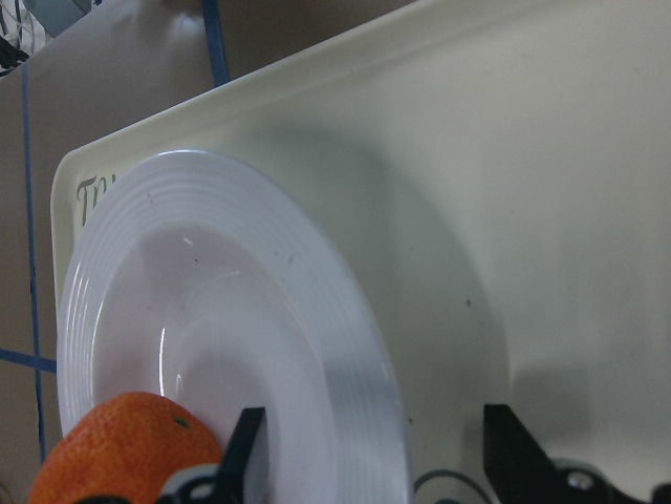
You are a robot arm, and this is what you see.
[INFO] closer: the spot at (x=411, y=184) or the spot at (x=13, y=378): The spot at (x=411, y=184).
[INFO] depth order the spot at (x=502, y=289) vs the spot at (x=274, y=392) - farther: The spot at (x=274, y=392).
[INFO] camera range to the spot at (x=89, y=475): 0.18 metres.
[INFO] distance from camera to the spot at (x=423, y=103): 0.17 metres.
